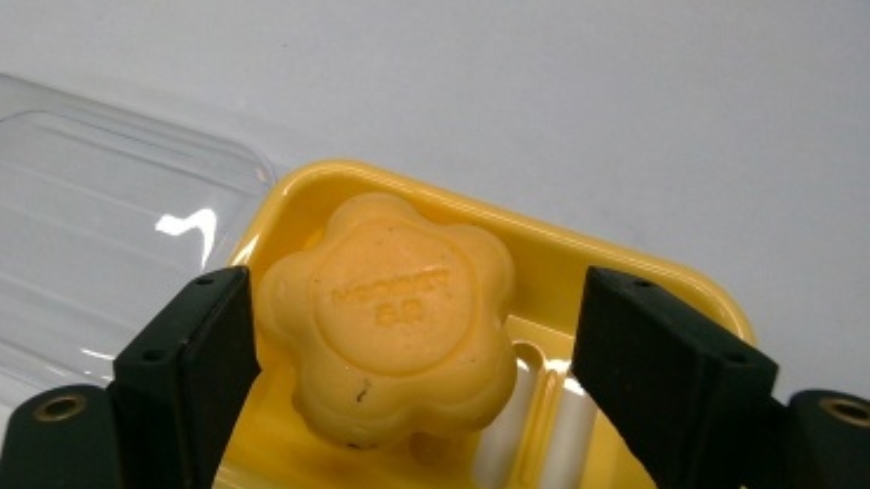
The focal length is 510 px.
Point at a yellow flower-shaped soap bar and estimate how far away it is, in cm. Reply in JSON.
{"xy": [384, 302], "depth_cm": 11.4}
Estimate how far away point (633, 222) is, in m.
0.176
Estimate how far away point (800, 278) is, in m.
0.166
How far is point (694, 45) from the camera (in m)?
0.211
